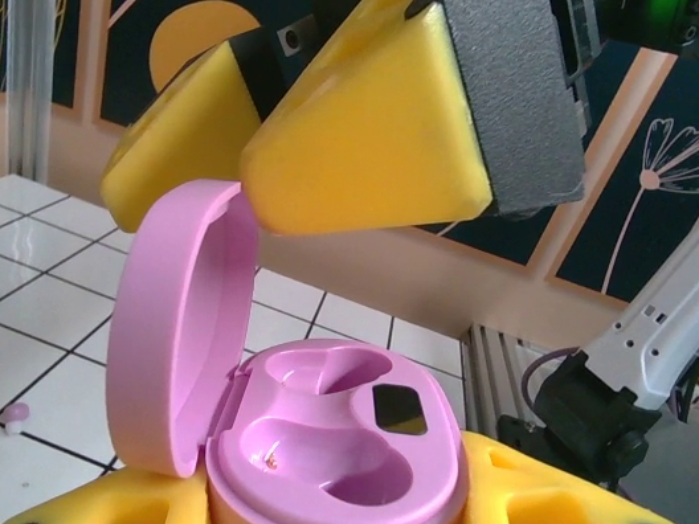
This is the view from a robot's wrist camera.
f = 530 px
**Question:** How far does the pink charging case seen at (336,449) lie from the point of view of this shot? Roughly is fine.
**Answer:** 7 centimetres or so.

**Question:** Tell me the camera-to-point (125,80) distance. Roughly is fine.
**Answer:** It's roughly 73 centimetres from the lens.

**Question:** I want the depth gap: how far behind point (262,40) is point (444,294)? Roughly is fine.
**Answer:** Roughly 63 centimetres farther from the camera.

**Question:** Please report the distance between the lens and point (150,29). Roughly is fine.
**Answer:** 70 centimetres.

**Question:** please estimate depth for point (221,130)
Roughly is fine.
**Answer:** Its depth is about 15 centimetres.

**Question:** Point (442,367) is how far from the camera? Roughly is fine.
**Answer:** 67 centimetres from the camera.

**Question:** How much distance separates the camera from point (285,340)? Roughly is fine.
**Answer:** It's about 61 centimetres away.

